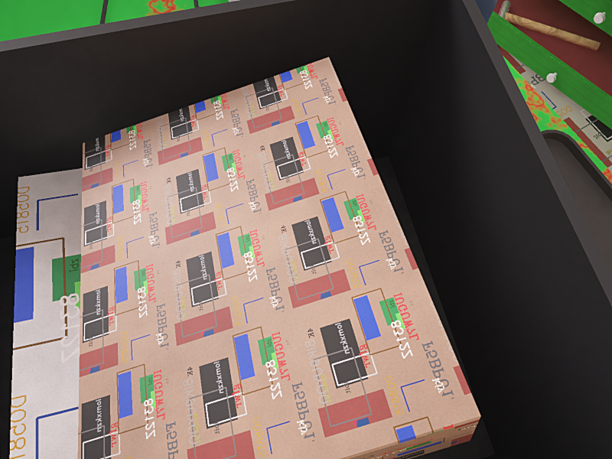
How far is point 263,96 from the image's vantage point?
0.970ft

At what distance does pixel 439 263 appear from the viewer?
1.401 ft

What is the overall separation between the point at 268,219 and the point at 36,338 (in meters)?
0.159

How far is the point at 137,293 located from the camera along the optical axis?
0.244 metres

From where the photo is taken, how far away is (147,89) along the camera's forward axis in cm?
32.9

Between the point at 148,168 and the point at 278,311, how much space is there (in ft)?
0.408

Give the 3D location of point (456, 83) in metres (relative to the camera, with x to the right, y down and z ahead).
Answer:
(0.099, -0.096, 0.323)

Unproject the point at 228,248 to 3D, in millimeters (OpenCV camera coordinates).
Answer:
(-39, 9, 246)

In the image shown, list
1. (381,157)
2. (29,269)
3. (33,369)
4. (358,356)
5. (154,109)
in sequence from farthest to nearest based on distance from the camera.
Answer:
(381,157) > (154,109) > (29,269) > (33,369) > (358,356)

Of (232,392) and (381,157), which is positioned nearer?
(232,392)

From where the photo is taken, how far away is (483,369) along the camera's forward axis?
0.385 m

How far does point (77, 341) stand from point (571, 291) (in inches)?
10.79

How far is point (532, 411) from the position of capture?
0.320 m

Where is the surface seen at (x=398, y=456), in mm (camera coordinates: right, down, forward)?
(40, 99, 214)

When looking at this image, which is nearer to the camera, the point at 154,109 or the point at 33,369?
the point at 33,369

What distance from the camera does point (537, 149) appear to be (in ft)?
0.835

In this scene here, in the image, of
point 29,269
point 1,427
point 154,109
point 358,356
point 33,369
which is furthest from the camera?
point 1,427

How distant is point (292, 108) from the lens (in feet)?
0.937

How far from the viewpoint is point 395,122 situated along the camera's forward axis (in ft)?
1.457

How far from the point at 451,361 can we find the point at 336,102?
15.6 cm

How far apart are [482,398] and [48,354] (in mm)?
320

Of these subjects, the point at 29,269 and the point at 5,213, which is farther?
the point at 5,213

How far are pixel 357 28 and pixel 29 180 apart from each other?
0.254 meters
